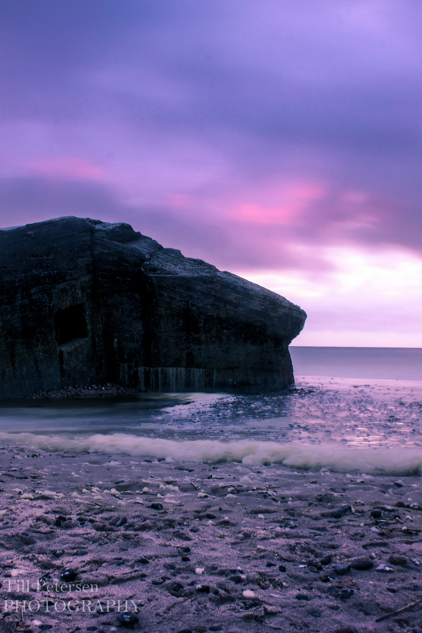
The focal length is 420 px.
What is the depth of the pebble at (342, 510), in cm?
352.9
